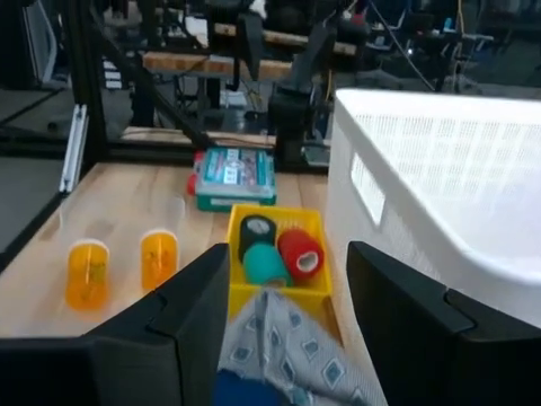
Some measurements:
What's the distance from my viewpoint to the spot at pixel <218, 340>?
Roughly 88 mm
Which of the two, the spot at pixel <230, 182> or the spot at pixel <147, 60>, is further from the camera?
The spot at pixel <147, 60>
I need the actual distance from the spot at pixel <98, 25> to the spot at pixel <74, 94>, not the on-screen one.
Roughly 121 mm
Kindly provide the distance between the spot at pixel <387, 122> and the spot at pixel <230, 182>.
Roughly 249 mm
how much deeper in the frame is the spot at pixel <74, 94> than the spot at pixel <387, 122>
Roughly 193 mm
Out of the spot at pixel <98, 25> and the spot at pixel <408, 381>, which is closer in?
The spot at pixel <408, 381>
